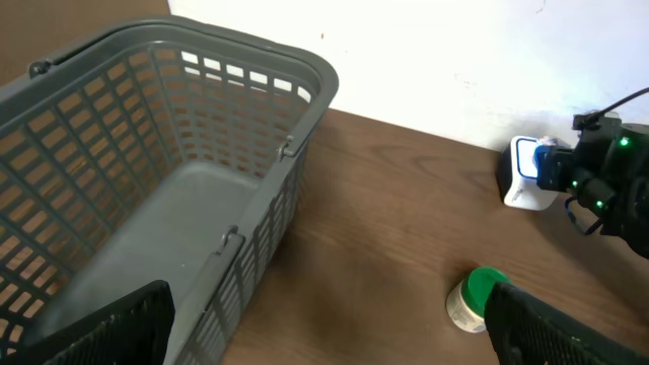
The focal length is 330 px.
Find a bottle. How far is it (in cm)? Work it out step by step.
Location: (467, 298)
Endpoints: (459, 326), (489, 266)
Size in pixels = sqrt((489 - 459)^2 + (326 - 266)^2) = 67 px
Real size: about 9.8 cm
Depth = focal length * real size / size in pixels = 330 * 9.8 / 67 = 48.3 cm
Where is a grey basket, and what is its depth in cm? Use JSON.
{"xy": [160, 120], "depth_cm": 51.9}
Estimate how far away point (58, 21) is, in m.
0.50
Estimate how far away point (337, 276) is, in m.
0.52
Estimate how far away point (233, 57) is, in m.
0.43
